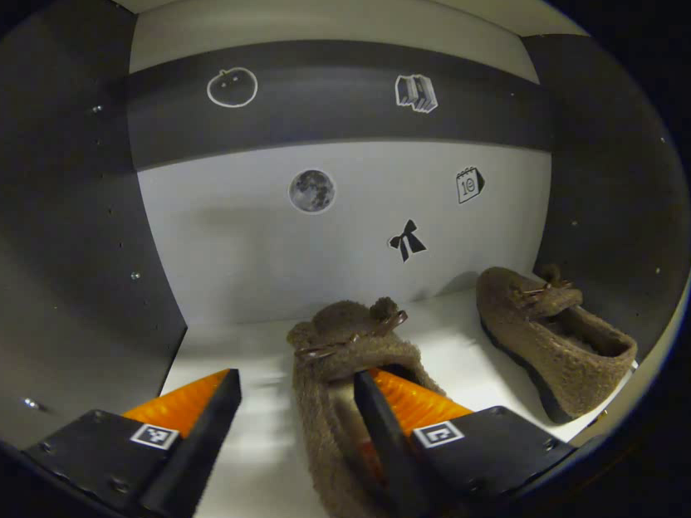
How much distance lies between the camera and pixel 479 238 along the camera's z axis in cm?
28.3

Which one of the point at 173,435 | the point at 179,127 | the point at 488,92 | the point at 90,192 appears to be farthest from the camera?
the point at 488,92

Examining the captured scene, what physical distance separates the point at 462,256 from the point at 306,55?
0.920ft

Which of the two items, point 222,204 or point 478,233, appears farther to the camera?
point 478,233

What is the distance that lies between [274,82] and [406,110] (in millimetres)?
118

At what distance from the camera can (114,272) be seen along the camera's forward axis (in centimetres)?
14.0

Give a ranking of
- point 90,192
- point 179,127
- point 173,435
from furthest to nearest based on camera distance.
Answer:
point 179,127, point 90,192, point 173,435

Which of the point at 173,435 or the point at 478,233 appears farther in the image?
the point at 478,233

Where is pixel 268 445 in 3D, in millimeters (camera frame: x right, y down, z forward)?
(-46, 154, 141)

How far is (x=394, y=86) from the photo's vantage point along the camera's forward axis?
18.7 centimetres

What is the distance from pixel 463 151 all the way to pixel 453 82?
3.25 inches

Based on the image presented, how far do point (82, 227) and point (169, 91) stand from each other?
150mm

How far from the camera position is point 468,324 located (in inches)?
10.68

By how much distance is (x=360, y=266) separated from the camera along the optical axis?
26.6 cm

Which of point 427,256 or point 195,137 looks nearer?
point 195,137

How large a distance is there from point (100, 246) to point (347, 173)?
0.685 feet

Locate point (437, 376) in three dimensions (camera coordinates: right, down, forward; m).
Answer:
(0.087, 0.117, 0.207)

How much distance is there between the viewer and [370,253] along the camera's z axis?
26.1 centimetres

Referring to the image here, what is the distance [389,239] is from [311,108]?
154 millimetres

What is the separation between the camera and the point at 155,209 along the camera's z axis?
0.194 meters

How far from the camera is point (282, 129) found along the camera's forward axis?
0.619 feet

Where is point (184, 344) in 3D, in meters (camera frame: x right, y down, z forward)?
(-0.168, 0.109, 0.234)

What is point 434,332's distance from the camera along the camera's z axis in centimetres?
26.4
